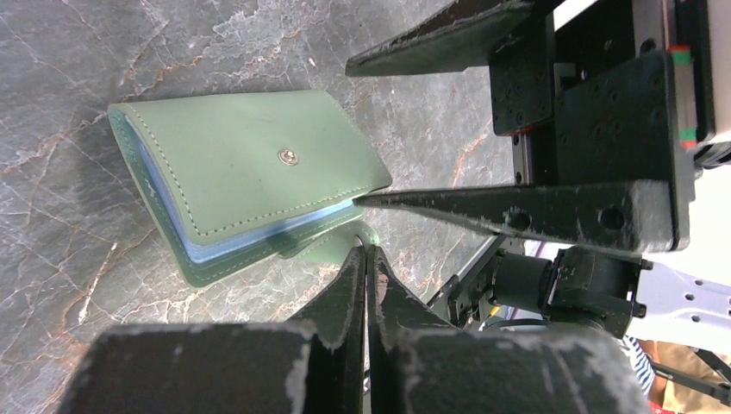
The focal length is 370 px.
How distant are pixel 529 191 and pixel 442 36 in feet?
0.25

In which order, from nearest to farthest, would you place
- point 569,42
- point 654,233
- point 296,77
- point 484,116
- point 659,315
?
point 654,233
point 569,42
point 296,77
point 659,315
point 484,116

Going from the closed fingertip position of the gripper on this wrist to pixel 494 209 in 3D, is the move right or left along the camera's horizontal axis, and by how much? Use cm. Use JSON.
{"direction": "right", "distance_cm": 5.0}

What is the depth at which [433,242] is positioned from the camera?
0.35m

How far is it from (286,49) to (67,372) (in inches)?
7.07

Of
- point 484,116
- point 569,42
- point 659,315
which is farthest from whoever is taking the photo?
point 484,116

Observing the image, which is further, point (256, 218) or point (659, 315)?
point (659, 315)

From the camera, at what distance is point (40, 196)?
13.3 cm

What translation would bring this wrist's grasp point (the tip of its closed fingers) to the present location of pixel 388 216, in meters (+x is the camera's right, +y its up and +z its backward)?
(0.015, 0.012, -0.142)

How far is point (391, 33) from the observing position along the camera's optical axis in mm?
275

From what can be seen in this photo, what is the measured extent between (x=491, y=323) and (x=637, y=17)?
36.2 centimetres

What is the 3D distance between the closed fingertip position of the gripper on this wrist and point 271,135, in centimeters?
6.7

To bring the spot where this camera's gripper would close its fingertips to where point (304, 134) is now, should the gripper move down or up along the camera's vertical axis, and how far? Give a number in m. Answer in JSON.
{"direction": "up", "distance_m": 0.054}

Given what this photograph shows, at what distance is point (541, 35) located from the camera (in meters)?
0.16

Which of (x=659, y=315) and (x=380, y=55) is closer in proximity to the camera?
(x=380, y=55)

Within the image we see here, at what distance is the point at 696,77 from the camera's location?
0.11 m

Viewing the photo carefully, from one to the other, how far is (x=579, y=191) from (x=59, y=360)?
20.1 centimetres

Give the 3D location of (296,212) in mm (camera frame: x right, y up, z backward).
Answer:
(-29, -2, -145)

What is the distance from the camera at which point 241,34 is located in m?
0.19

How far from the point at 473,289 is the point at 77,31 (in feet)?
1.24

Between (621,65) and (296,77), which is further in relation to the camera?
(296,77)

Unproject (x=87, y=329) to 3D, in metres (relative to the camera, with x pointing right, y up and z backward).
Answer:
(-0.114, -0.049, -0.148)

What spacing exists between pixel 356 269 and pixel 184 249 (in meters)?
0.07

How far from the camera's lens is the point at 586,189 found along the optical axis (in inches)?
4.77

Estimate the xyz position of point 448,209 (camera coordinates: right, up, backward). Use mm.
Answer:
(32, 0, -156)

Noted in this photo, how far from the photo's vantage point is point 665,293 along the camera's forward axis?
32.9 centimetres

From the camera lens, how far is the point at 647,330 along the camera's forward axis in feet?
1.07
